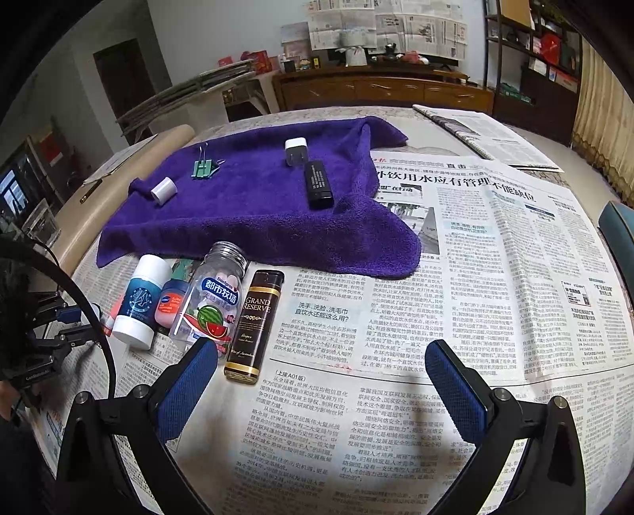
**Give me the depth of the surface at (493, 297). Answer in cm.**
14.3 cm.

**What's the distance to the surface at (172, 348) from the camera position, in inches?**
6.1 in.

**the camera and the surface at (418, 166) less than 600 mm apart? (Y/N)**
Y.

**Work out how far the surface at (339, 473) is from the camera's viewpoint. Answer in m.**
0.096 m.

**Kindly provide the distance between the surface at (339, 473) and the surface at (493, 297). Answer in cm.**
15.1 cm.

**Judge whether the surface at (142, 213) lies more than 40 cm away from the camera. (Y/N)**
N.

